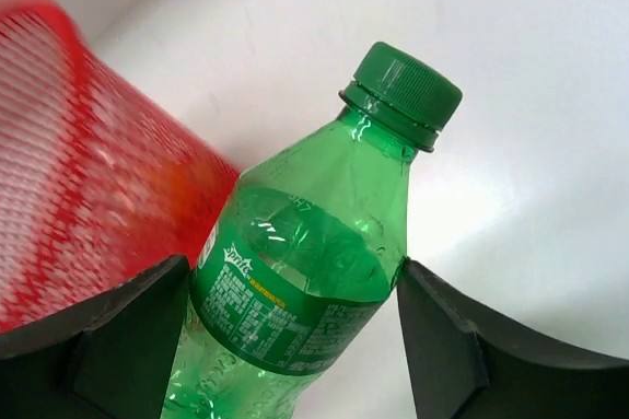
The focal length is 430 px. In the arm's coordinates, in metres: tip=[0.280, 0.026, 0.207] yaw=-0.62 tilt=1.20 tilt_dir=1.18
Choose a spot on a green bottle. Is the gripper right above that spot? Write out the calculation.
Green bottle: at (302, 271)
Where the gripper would land: (292, 270)
Offset right in the image ≈ 0.018 m
Offset up in the image ≈ -0.004 m
Image right, in the arm's axes = (cos(yaw), sin(yaw)) = (cos(-0.62), sin(-0.62)) = (0.814, -0.581)
Image up, in the arm's axes = (-sin(yaw), cos(yaw)) = (0.581, 0.814)
Move = offset right * image right + offset up * image up = 0.018 * (0.814, -0.581) + (-0.004) * (0.581, 0.814) = (0.012, -0.014) m
Goal = tip + move = (0.280, 0.026) + (0.012, -0.014) = (0.292, 0.012) m
Distance to move = sqrt(0.012^2 + (-0.014)^2) = 0.018 m
Lined up (within 0.02 m)? 0.018 < 0.02, so yes
